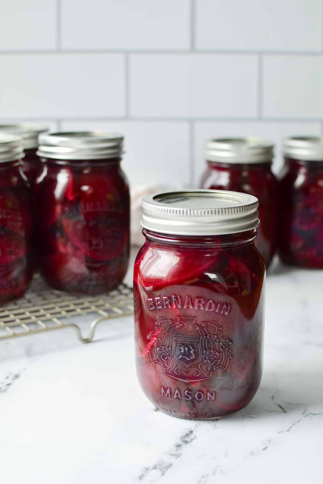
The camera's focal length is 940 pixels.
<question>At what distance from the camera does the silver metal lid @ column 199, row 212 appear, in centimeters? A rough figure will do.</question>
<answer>56 cm</answer>
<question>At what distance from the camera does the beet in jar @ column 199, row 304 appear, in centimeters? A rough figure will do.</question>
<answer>57 cm</answer>
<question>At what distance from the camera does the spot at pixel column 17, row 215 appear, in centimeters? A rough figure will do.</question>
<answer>74 cm</answer>
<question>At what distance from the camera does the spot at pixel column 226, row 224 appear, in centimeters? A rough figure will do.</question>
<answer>57 cm</answer>
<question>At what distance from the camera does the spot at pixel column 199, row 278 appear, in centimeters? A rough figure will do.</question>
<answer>57 cm</answer>
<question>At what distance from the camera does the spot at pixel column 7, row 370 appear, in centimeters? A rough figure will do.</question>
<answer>67 cm</answer>
